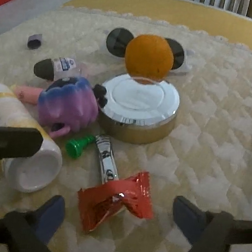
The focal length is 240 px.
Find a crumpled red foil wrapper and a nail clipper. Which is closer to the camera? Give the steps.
Crumpled red foil wrapper: at (114, 204), depth ≈ 15.0 cm
Nail clipper: at (106, 159), depth ≈ 18.7 cm
Comparison: 15.0 < 18.7
Answer: crumpled red foil wrapper
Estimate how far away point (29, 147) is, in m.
0.139
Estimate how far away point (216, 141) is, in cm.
20.6
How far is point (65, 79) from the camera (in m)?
0.189
